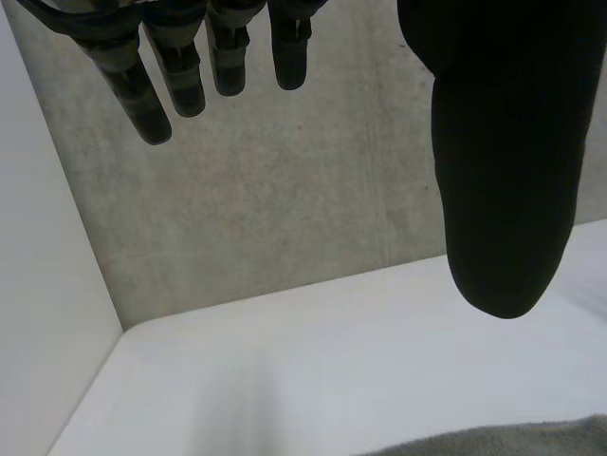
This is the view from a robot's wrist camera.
measured depth of the spot at pixel x=94, y=236 (centimetres) = 70.2
viewer distance to the spot at pixel x=152, y=209 (centimetres) = 70.2
sensor-to-spot at pixel x=340, y=327 distance (centimetres) = 61.2
the spot at pixel x=177, y=276 camera range (centimetres) = 74.6
